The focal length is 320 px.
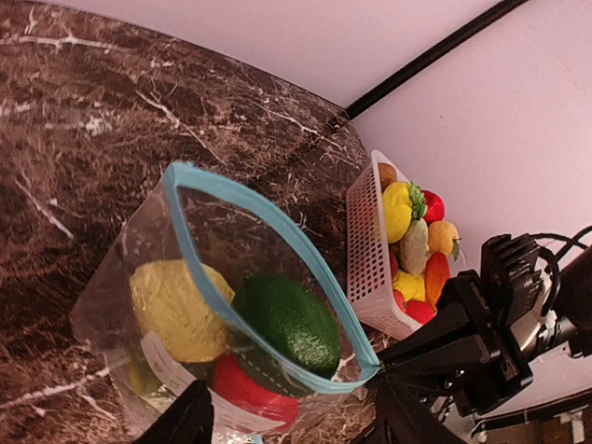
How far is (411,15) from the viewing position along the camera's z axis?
2.107 ft

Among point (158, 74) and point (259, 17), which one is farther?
point (259, 17)

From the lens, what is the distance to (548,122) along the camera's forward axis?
23.56 inches

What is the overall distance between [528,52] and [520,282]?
2.794 ft

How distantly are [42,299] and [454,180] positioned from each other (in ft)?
2.868

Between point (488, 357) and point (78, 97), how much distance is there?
46.8 cm

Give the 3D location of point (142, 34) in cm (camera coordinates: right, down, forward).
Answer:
(-25.1, -30.9, 42.2)

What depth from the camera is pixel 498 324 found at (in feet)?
0.588

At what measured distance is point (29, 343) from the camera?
0.590 feet

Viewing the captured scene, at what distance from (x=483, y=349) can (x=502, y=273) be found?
6.3 centimetres

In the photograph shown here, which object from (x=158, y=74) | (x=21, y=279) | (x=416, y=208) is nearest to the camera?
(x=21, y=279)

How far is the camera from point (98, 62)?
13.41 inches

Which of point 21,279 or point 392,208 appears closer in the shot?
point 21,279

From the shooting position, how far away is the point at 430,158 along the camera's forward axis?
2.698 ft

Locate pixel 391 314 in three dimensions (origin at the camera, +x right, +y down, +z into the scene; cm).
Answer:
(13.5, 13.0, 42.6)

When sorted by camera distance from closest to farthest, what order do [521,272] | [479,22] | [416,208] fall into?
1. [521,272]
2. [416,208]
3. [479,22]

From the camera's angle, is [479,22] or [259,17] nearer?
[259,17]

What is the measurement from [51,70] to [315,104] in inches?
23.58

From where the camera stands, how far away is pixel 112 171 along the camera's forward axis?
305 mm

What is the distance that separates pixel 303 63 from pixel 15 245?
704mm

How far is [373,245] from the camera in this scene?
1.568 ft

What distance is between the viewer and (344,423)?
1.236ft

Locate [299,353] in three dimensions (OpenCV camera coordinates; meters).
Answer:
(0.002, 0.071, 0.163)
